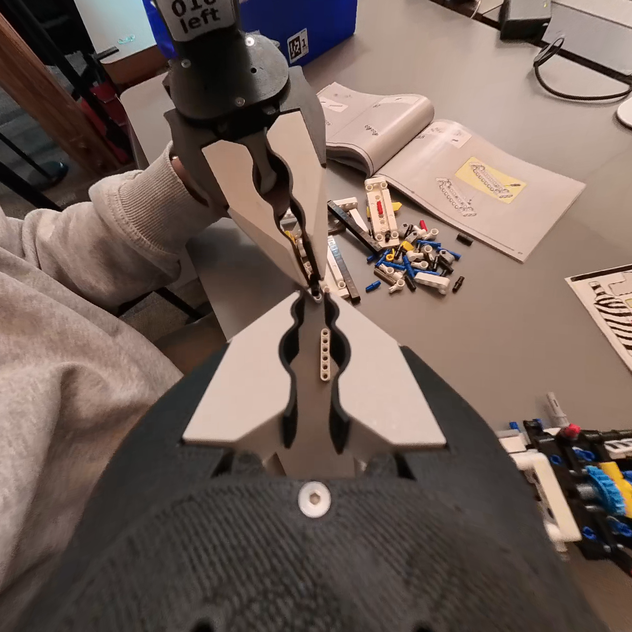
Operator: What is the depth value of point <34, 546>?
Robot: 0.15 metres
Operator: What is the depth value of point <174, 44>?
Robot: 0.16 metres
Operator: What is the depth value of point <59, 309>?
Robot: 0.21 metres
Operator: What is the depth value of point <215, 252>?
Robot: 0.31 metres
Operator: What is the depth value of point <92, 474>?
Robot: 0.19 metres
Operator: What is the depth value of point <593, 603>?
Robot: 0.16 metres
